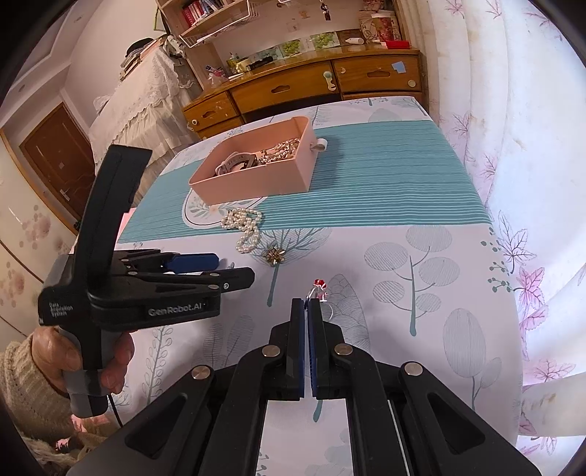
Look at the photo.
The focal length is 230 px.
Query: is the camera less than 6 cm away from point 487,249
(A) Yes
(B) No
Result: (B)
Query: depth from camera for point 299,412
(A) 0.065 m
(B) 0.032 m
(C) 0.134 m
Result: (C)
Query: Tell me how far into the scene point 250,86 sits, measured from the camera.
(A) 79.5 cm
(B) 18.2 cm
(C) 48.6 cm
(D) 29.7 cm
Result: (A)
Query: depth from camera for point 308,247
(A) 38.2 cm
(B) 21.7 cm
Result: (B)
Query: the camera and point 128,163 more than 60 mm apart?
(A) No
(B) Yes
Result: (B)
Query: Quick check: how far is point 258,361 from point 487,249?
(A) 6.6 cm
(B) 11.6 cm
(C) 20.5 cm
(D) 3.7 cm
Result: (C)
